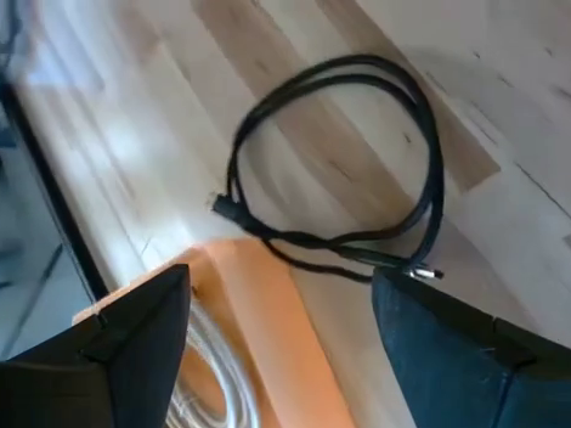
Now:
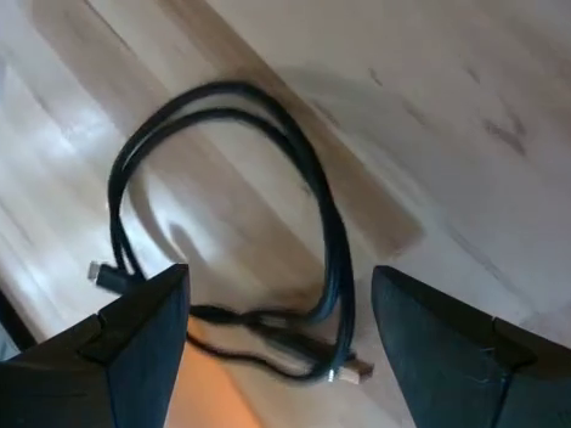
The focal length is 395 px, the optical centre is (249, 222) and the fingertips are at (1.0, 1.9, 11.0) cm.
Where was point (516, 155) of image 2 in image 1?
out of view
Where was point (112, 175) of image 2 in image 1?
[238, 129]
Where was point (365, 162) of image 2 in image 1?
[460, 117]
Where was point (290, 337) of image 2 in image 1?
[370, 253]
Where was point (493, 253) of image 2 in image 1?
[553, 186]
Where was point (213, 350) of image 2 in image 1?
[304, 264]
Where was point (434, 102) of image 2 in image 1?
[519, 72]
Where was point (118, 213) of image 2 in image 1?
[237, 159]
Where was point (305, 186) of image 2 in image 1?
[412, 137]
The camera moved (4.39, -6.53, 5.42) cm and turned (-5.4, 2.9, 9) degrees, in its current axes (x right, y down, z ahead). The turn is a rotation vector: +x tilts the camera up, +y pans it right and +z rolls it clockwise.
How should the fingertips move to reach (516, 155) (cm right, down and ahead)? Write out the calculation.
Same point in image 1: out of view, so can't triangulate
Estimated depth: about 11.3 cm
Right of the camera = (x - centre x) * depth / focal length = (516 - 249) * 11.3 / 395 = 7.6 cm
Down from the camera = (y - centre y) * depth / focal length = (155 - 222) * 11.3 / 395 = -1.9 cm
From the fingertips = (right, down, depth) - fingertips = (7.6, -1.9, 11.3) - (1.0, 1.9, 11.0) = (6.6, -3.8, 0.3) cm
Between the fingers? no
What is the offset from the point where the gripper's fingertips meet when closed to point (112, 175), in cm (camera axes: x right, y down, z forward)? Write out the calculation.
Same point in image 1: (238, 129)
Lens distortion: small
With the camera's turn undone = (238, 129) rotated by (5.4, -2.9, -9) degrees = (200, 93)
Shift in x = 200 - 112 = 88 px
Pixels from centre = 200 - 249 = -49 px
Depth = (focal length * move right - pixels from centre * move ahead) / shift = (395 * 4.39 - (-49) * 5.42) / 88 = (1734.05 - (-265.58)) / 88 = 1999.63 / 88 = 22.7 cm
Right of the camera = (x - centre x) * depth / focal length = (112 - 249) * 22.7 / 395 = -7.9 cm
Down from the camera = (y - centre y) * depth / focal length = (175 - 222) * 22.7 / 395 = -2.7 cm
From the fingertips = (right, down, depth) - fingertips = (-7.9, -2.7, 22.7) - (1.0, 1.9, 11.0) = (-8.9, -4.6, 11.7) cm
Between the fingers? no
